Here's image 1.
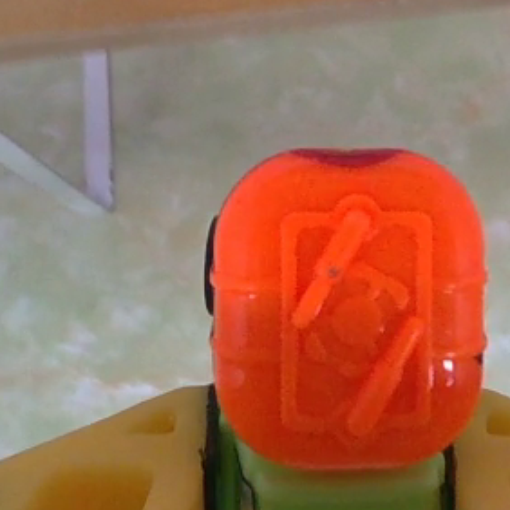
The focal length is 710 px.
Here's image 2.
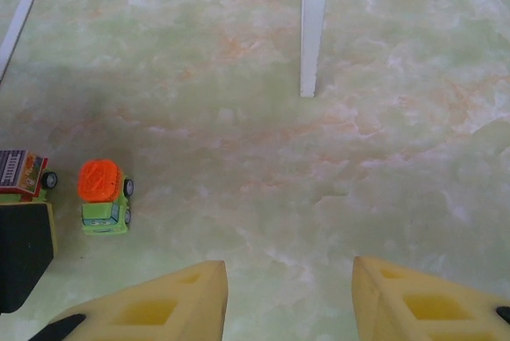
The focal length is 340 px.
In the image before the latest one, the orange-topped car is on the right.
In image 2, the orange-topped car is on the left.
